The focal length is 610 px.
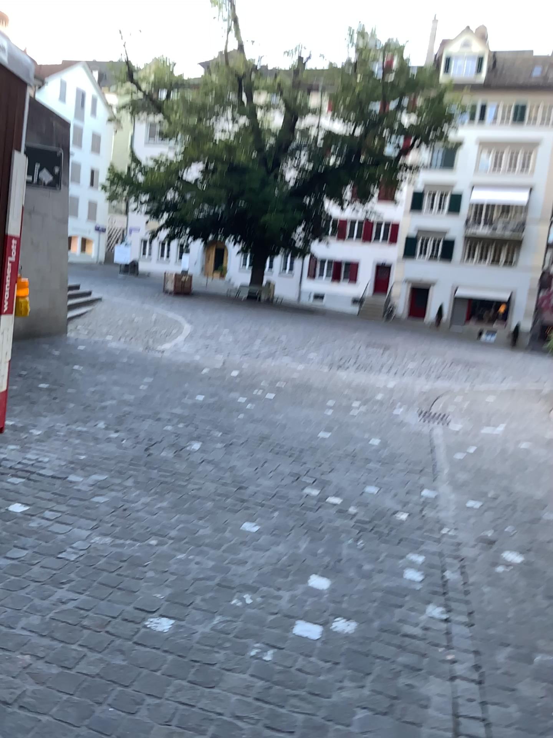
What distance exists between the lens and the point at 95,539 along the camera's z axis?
2.92 metres

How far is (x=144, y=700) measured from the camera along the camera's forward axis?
1.87m

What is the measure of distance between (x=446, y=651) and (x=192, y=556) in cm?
118

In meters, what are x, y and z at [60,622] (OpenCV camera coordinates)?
(-0.78, 0.95, 2.22)

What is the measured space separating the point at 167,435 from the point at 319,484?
1252 mm

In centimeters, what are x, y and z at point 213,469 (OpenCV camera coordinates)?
(-42, 74, 415)

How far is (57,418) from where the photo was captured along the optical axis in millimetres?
4801

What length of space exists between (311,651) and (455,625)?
736mm

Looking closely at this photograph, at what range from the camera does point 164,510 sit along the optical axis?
3.39m

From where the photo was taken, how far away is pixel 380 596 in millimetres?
2793

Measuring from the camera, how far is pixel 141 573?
2.65m

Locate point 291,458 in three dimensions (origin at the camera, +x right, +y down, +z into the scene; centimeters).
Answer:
(12, 74, 467)

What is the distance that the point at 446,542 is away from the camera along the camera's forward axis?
3553mm

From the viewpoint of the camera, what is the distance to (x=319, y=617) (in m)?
2.54

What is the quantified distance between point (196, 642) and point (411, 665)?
809 mm

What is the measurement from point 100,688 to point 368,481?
283cm

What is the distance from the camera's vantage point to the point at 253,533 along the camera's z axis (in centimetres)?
326
